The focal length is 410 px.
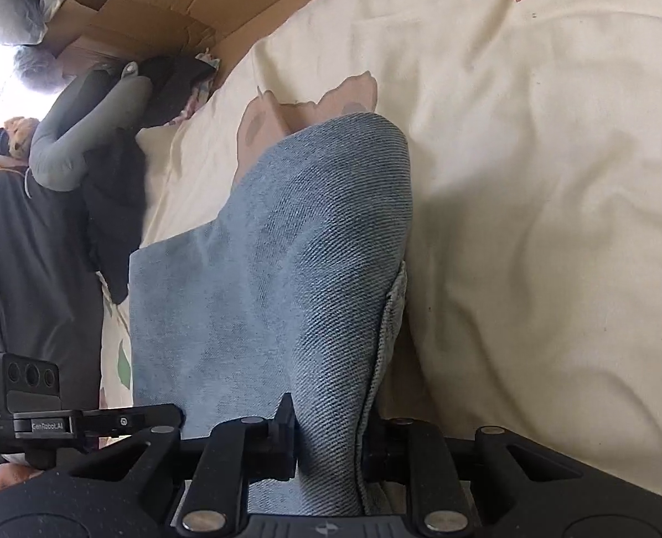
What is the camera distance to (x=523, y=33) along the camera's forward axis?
0.164 meters

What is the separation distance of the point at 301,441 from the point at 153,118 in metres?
0.601

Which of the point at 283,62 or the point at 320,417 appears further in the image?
the point at 283,62

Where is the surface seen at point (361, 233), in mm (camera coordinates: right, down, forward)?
(8, -9, 107)

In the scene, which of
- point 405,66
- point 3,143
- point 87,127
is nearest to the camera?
point 405,66

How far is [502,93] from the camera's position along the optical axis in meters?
0.168

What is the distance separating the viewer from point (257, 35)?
0.486m

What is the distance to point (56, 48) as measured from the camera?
560 millimetres

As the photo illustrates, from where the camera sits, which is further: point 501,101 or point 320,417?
point 501,101

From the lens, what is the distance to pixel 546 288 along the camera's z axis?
0.439ft

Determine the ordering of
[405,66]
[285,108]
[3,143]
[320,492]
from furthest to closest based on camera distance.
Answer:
[3,143]
[285,108]
[405,66]
[320,492]

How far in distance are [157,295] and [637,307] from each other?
23.5 cm

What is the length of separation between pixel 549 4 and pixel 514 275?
0.144 m

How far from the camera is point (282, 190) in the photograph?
131 millimetres

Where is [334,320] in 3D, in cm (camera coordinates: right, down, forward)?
(0.1, 1.3, 10.0)

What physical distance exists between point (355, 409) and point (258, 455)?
26 mm

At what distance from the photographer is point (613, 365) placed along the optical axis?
10.5 cm

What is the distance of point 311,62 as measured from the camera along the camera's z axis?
0.304 metres

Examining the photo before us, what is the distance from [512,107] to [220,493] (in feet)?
0.597

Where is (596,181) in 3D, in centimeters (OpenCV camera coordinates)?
(9.8, -3.4, 12.7)

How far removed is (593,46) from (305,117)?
20.6cm

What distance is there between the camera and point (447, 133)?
0.189 meters
